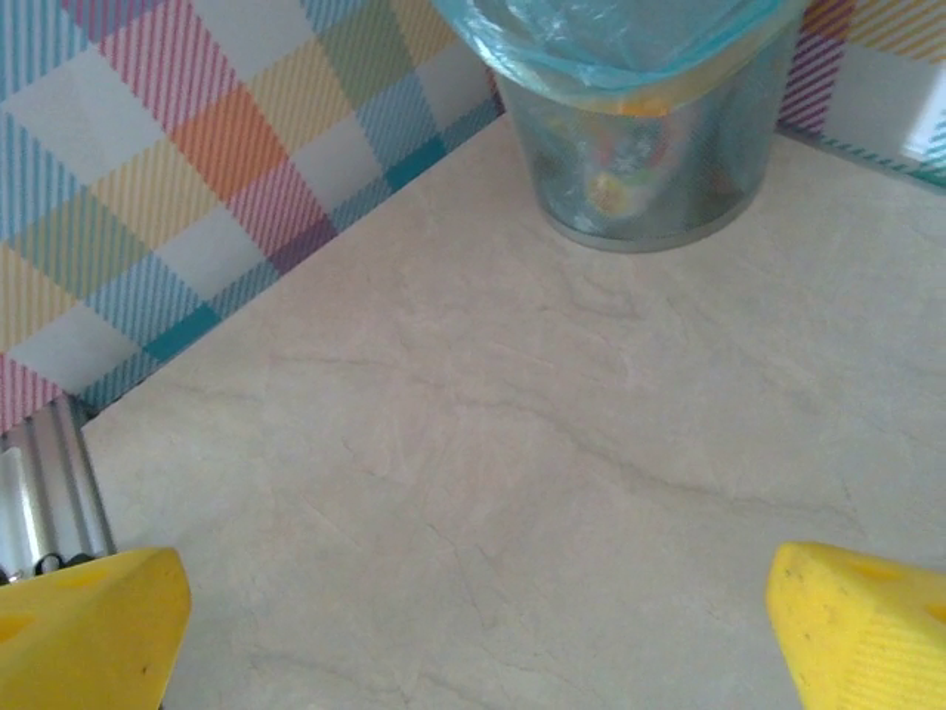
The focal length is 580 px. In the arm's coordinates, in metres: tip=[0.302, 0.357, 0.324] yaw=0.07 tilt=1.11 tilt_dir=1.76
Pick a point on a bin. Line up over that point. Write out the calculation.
Bin: pixel (636, 148)
Going straight down, the gripper lands: below the image
Gap right in the image ≈ 0.083 m
Gap up in the image ≈ 0.348 m
Image right, in the arm's axes = (cos(yaw), sin(yaw)) = (cos(0.07), sin(0.07)) = (0.998, 0.070)
Image up, in the arm's axes = (-sin(yaw), cos(yaw)) = (-0.070, 0.998)
Move = gap right × image right + gap up × image up = 0.083 × (0.998, 0.070) + 0.348 × (-0.070, 0.998) = (0.058, 0.353) m
Target = tip + move = (0.302, 0.357) + (0.058, 0.353) = (0.360, 0.710) m
Distance to move = √(0.058² + 0.353²) = 0.358 m
Lined up before moving (within 0.02 m)? 0.358 ≥ 0.02, so no
